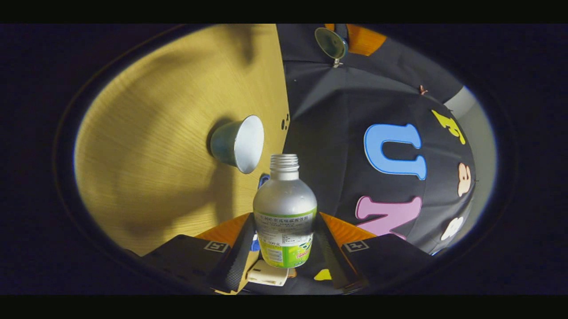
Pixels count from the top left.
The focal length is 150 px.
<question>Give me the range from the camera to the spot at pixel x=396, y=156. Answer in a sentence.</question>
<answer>Along the camera's viewing axis, the spot at pixel x=396, y=156 is 0.435 metres out.</answer>
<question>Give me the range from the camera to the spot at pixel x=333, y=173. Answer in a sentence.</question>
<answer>Along the camera's viewing axis, the spot at pixel x=333, y=173 is 0.506 metres out.</answer>
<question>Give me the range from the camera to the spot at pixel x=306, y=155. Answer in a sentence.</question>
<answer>Along the camera's viewing axis, the spot at pixel x=306, y=155 is 0.566 metres out.</answer>
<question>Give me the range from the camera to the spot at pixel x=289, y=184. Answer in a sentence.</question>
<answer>Along the camera's viewing axis, the spot at pixel x=289, y=184 is 0.118 metres out.</answer>
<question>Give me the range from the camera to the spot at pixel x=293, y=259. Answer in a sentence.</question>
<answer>Along the camera's viewing axis, the spot at pixel x=293, y=259 is 0.115 metres out.</answer>
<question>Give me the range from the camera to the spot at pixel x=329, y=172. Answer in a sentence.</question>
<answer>Along the camera's viewing axis, the spot at pixel x=329, y=172 is 0.513 metres out.</answer>
